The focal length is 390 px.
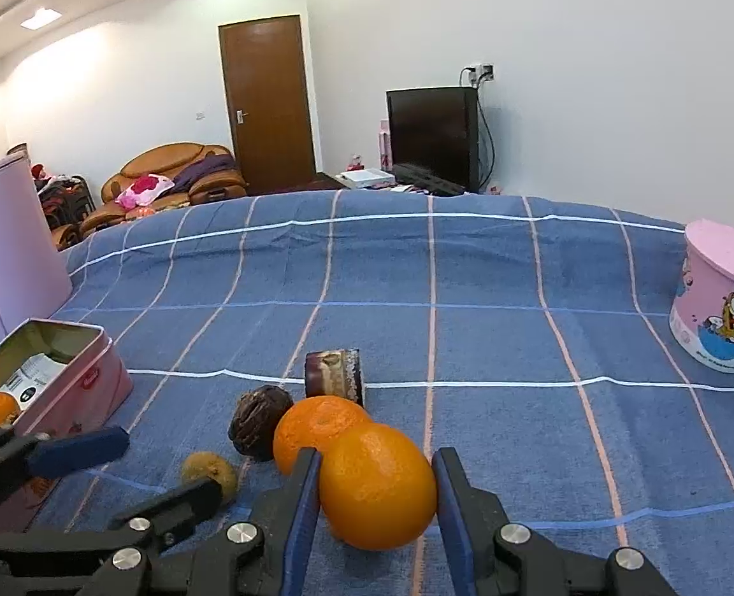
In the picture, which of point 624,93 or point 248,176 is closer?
point 624,93

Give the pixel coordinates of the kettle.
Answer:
(3,249)

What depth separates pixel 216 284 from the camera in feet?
1.159

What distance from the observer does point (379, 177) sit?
2.125 metres

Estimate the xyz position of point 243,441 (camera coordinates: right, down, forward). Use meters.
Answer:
(-0.059, 0.066, 0.168)

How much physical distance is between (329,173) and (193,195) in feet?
5.303

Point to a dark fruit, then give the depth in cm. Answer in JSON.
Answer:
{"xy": [259, 421], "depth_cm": 16.8}

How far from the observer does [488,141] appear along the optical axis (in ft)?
4.871

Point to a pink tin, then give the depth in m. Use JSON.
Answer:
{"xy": [104, 379], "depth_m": 0.210}

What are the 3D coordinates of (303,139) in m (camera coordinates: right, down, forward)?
(-0.707, -1.805, 4.140)

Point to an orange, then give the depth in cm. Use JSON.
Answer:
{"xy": [378, 486], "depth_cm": 9.3}

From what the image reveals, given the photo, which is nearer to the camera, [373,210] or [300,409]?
[300,409]

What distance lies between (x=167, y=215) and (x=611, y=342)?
465 mm

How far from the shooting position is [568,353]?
0.231 meters

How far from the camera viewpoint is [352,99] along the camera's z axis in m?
2.936

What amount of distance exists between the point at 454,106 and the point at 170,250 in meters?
1.397

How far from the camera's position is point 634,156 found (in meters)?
0.871

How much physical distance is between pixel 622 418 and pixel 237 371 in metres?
0.236

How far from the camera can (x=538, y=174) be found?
129.8 cm

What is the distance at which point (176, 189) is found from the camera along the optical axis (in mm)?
3043

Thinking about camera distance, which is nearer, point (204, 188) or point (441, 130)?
point (441, 130)
